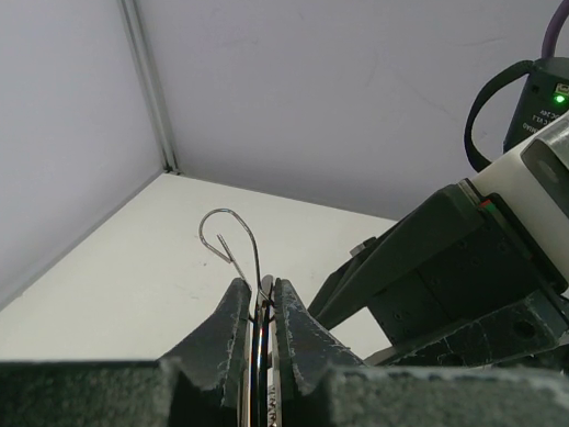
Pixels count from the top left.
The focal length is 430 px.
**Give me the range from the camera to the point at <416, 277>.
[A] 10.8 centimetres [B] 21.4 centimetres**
[B]

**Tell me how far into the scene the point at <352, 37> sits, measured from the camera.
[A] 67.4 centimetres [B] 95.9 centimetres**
[A]

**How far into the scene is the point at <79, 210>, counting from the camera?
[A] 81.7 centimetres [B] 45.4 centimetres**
[A]

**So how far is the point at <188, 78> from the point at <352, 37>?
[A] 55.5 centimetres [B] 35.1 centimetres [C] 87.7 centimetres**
[B]

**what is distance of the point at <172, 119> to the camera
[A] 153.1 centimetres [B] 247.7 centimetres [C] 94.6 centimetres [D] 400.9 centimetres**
[C]

